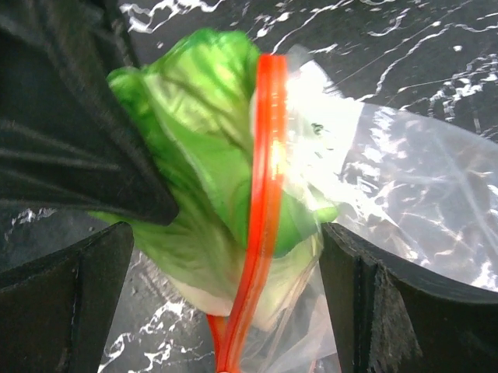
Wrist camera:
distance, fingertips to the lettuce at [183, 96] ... 5.9 cm
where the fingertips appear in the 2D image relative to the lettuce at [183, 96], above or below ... below
